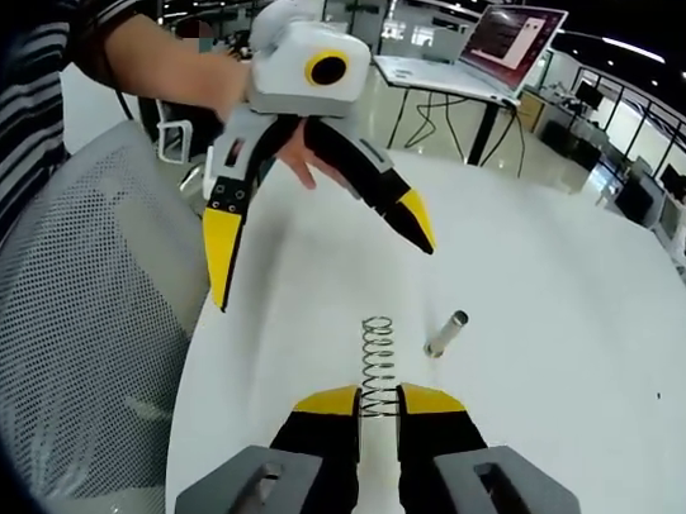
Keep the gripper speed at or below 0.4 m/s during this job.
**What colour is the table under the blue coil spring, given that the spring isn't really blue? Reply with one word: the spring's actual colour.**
Silver

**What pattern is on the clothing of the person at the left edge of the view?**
The clothing has dark and white stripes.

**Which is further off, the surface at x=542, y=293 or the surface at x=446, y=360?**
The surface at x=542, y=293.

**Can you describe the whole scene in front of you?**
A metal coil spring is between the tips of my gripper, above a white table with a small metal cylinder nearby. Across the table, a person's arm is at a second gripper with yellow-tipped fingers. Behind that are a mesh chair, an open laptop on a stand and a bright office.

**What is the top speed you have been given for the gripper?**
The top speed for the gripper is 0.4 m/s.

